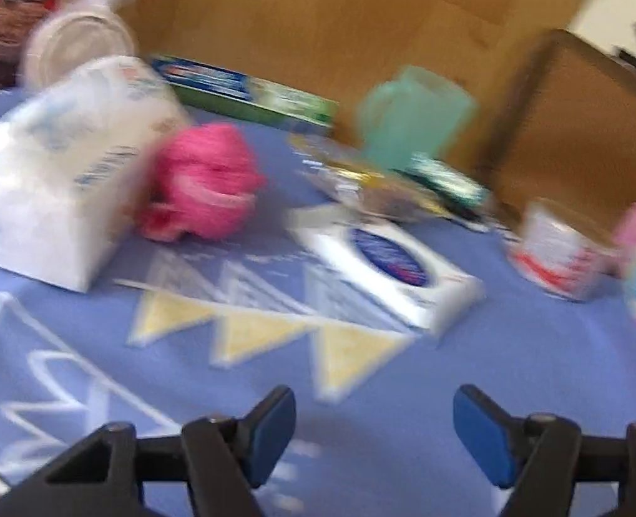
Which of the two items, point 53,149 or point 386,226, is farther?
point 386,226

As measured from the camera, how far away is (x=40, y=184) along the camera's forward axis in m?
0.162

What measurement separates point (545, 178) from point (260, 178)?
1.439 ft

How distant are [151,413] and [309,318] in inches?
3.79

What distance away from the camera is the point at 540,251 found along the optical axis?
351 millimetres

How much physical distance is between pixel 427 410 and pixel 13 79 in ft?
1.476

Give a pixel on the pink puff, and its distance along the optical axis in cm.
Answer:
[206, 183], 23.0 cm

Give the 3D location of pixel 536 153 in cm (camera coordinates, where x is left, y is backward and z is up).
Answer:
(-26.9, -52.7, 13.5)

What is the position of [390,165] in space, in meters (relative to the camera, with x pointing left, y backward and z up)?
(-0.072, -0.462, 0.095)

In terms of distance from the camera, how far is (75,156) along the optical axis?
187 millimetres

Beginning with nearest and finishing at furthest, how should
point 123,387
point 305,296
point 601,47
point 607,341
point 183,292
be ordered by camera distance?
point 123,387, point 183,292, point 305,296, point 607,341, point 601,47

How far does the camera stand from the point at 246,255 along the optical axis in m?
0.256

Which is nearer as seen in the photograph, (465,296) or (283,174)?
(465,296)

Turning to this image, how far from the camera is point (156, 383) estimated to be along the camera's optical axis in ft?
0.551

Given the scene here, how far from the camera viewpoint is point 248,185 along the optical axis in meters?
0.239

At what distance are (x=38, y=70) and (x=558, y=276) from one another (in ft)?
1.503

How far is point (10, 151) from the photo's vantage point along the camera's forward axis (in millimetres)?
154

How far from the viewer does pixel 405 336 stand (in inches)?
9.49
